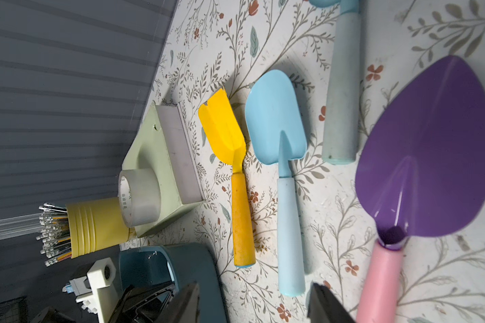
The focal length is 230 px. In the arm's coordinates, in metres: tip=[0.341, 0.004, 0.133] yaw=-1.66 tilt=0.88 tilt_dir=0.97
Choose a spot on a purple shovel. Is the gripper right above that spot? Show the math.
Purple shovel: at (424, 174)
Spot straight below the gripper: (373, 228)
Offset right in the picture ≈ 0.035 m
Offset up in the picture ≈ 0.044 m
Picture right, in the arm's axes = (cos(yaw), sin(yaw)) = (cos(-1.66), sin(-1.66)) = (-0.089, -0.996)
Picture up, in the arm's axes = (-sin(yaw), cos(yaw)) = (0.996, -0.089)
Move = offset right × picture right + offset up × picture up = 0.035 × (-0.089, -0.996) + 0.044 × (0.996, -0.089) = (0.041, -0.039) m
New position = tip + move = (0.341, 0.004) + (0.041, -0.039) = (0.382, -0.035) m
Distance to move = √(0.041² + (-0.039)²) = 0.057 m
Lined up (within 0.02 m)? 0.057 ≥ 0.02, so no
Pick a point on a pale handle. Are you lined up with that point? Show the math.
Pale handle: at (376, 309)
Spot straight below the gripper: (373, 228)
Offset right in the picture ≈ 0.012 m
Offset up in the picture ≈ -0.045 m
Picture right, in the arm's axes = (cos(yaw), sin(yaw)) = (cos(-1.66), sin(-1.66)) = (-0.089, -0.996)
Picture up, in the arm's axes = (-sin(yaw), cos(yaw)) = (0.996, -0.089)
Move = offset right × picture right + offset up × picture up = 0.012 × (-0.089, -0.996) + (-0.045) × (0.996, -0.089) = (-0.046, -0.008) m
New position = tip + move = (0.341, 0.004) + (-0.046, -0.008) = (0.295, -0.004) m
Distance to move = √((-0.046)² + (-0.008)²) = 0.047 m
Lined up (within 0.02 m)? 0.047 ≥ 0.02, so no
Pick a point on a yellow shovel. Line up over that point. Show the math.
Yellow shovel: at (215, 115)
Spot straight below the gripper: (373, 228)
Offset right in the picture ≈ -0.195 m
Offset up in the picture ≈ 0.098 m
Picture right, in the arm's axes = (cos(yaw), sin(yaw)) = (cos(-1.66), sin(-1.66)) = (-0.089, -0.996)
Picture up, in the arm's axes = (-sin(yaw), cos(yaw)) = (0.996, -0.089)
Move = offset right × picture right + offset up × picture up = -0.195 × (-0.089, -0.996) + 0.098 × (0.996, -0.089) = (0.115, 0.185) m
New position = tip + move = (0.341, 0.004) + (0.115, 0.185) = (0.456, 0.189) m
Distance to move = √(0.115² + 0.185²) = 0.218 m
Already lined up (within 0.02 m)? 0.218 ≥ 0.02, so no
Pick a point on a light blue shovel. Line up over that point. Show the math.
Light blue shovel: at (274, 125)
Spot straight below the gripper: (373, 228)
Offset right in the picture ≈ -0.099 m
Offset up in the picture ≈ 0.081 m
Picture right, in the arm's axes = (cos(yaw), sin(yaw)) = (cos(-1.66), sin(-1.66)) = (-0.089, -0.996)
Picture up, in the arm's axes = (-sin(yaw), cos(yaw)) = (0.996, -0.089)
Move = offset right × picture right + offset up × picture up = -0.099 × (-0.089, -0.996) + 0.081 × (0.996, -0.089) = (0.089, 0.091) m
New position = tip + move = (0.341, 0.004) + (0.089, 0.091) = (0.430, 0.095) m
Distance to move = √(0.089² + 0.091²) = 0.127 m
Already lined up (within 0.02 m)? 0.127 ≥ 0.02, so no
